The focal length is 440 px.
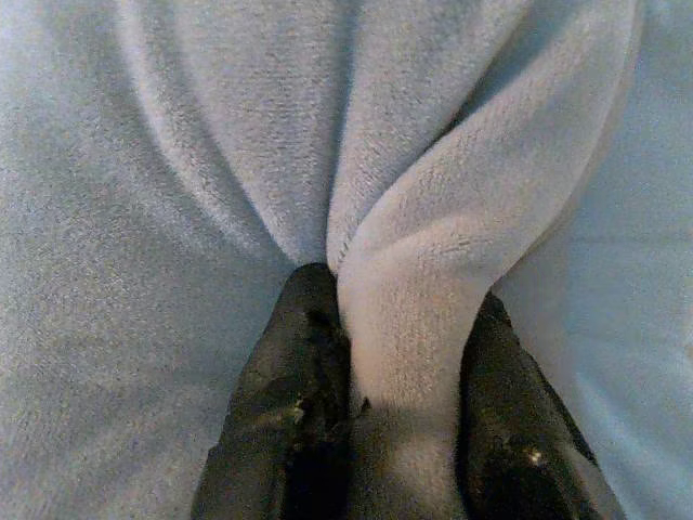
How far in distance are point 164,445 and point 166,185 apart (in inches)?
1.95

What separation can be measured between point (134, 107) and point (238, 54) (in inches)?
0.90

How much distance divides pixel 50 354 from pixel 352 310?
0.060m

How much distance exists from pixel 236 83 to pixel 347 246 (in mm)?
34

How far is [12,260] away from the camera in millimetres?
80

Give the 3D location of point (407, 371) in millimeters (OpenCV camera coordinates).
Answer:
(9, 16, 62)

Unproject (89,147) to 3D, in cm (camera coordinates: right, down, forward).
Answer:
(-4.7, -2.0, 8.0)

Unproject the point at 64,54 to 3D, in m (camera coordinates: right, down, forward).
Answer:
(-0.050, -0.036, 0.077)

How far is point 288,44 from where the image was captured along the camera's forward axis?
0.230 ft

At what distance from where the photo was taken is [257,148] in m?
0.076

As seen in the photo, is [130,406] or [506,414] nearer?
[506,414]

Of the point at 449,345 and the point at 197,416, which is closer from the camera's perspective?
the point at 449,345

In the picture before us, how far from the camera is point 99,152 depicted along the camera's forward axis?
79 mm

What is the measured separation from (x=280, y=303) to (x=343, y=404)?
22 mm

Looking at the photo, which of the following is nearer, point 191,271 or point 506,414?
point 506,414

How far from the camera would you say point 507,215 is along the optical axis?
0.068 metres

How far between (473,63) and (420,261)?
0.104 feet

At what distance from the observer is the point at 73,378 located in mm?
84

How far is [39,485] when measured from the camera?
68mm

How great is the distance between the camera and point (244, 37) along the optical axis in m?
0.070

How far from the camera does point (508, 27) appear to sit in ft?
0.214
